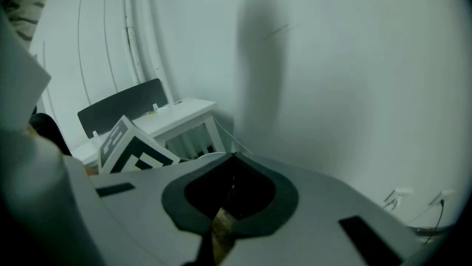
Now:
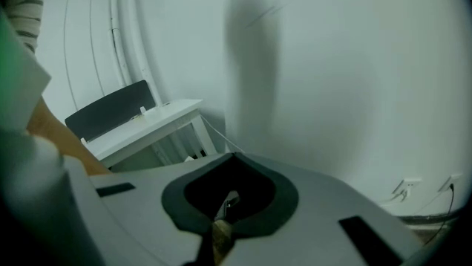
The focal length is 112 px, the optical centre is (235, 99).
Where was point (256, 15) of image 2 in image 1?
[270, 29]
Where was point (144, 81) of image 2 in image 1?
[157, 79]
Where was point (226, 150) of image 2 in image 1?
[232, 150]
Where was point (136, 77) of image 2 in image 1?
[150, 75]
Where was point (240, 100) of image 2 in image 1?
[249, 105]
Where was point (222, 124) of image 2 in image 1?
[231, 125]
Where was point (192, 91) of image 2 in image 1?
[203, 92]
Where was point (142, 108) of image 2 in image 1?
[154, 104]
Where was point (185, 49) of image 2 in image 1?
[199, 52]
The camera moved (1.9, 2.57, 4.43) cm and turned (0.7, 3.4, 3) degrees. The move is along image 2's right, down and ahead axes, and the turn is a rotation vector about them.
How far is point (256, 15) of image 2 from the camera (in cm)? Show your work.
Match in image 1: (270, 29)
Lens distortion: too large to triangulate
Estimated depth ~ 29.7 cm
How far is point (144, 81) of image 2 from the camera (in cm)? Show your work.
Match in image 1: (157, 79)
Lens distortion: too large to triangulate
Estimated depth ~ 77.2 cm
